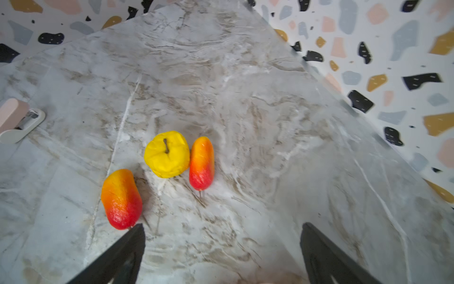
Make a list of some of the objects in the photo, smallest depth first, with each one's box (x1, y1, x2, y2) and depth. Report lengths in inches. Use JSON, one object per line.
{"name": "red and yellow mango", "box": [101, 169, 142, 230], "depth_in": 8.7}
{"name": "red and yellow mango", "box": [189, 137, 215, 191], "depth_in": 9.7}

